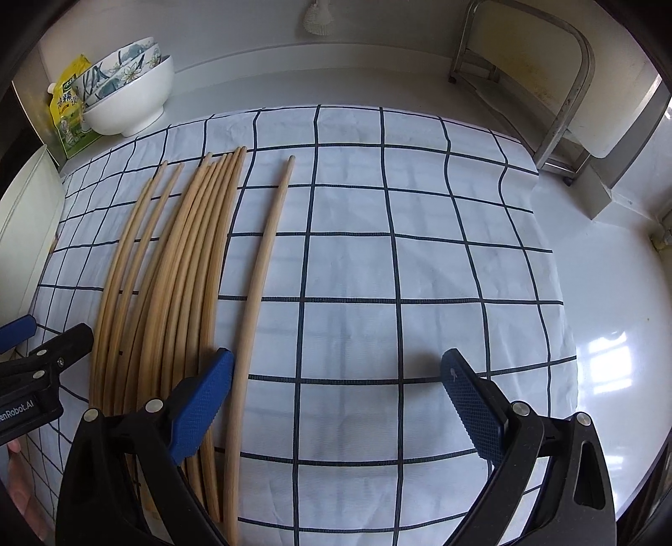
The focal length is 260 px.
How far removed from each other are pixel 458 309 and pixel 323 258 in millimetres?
76

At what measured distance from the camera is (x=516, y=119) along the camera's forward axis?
193 millimetres

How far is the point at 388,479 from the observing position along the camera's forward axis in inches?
3.64

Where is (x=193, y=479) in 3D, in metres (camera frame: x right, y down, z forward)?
(-0.069, 0.092, 0.083)

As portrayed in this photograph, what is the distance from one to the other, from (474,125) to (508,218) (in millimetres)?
83

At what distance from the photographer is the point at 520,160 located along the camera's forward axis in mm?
147

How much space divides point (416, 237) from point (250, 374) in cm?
11.5

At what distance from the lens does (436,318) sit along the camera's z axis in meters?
0.123

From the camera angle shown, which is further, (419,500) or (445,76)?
(445,76)

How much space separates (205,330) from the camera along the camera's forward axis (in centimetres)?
11.4

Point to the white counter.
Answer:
[609, 315]

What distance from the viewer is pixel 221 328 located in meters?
0.120

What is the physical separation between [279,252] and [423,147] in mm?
124

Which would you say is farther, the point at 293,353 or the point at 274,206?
the point at 274,206

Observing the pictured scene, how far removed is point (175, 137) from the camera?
0.546 ft

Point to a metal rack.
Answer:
[546, 97]

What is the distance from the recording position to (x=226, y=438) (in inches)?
3.81

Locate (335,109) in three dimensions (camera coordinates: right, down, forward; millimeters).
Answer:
(-1, -130, 158)

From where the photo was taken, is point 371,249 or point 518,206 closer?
point 371,249
